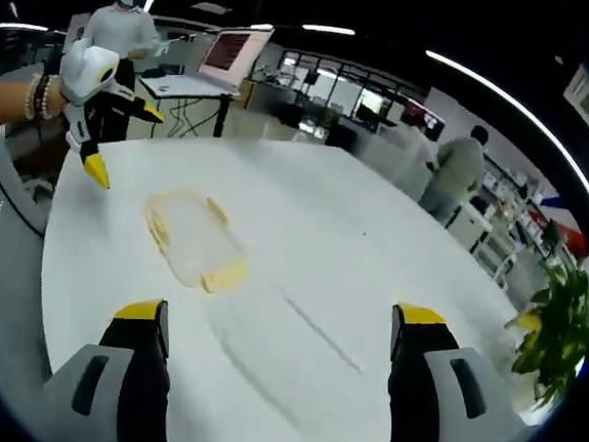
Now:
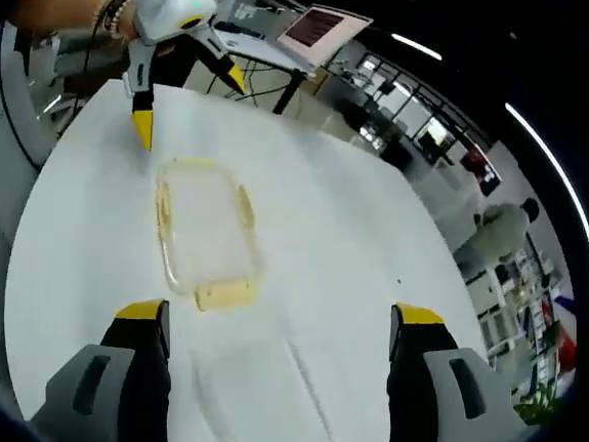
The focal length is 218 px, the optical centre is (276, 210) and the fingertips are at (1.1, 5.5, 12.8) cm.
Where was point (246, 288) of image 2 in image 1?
[239, 271]
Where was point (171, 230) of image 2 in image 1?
[168, 243]
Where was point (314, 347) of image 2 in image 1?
[309, 300]
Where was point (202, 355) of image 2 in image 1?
[220, 324]
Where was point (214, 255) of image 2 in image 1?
[206, 254]
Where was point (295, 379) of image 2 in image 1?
[303, 327]
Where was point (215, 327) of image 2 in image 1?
[224, 303]
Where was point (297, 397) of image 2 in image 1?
[310, 341]
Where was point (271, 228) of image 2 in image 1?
[243, 223]
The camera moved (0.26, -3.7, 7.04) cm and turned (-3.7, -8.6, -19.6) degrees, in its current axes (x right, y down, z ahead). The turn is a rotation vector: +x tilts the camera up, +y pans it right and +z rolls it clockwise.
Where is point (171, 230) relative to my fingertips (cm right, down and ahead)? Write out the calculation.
In image 1: (168, 243)
Lens distortion: too large to triangulate
Estimated depth: about 21.6 cm
Right of the camera: about -11.4 cm
Down from the camera: about 2.1 cm
From the fingertips = (right, down, depth) - fingertips = (-11.4, 2.1, 21.6) - (1.1, 5.5, 12.8) = (-12.5, -3.4, 8.8) cm
Between the fingers? no
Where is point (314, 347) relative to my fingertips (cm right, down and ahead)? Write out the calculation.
In image 1: (309, 300)
Lens distortion: too large to triangulate
Estimated depth: about 20.8 cm
Right of the camera: about 4.4 cm
Down from the camera: about 15.4 cm
From the fingertips = (right, down, depth) - fingertips = (4.4, 15.4, 20.8) - (1.1, 5.5, 12.8) = (3.3, 9.9, 8.0) cm
Between the fingers? no
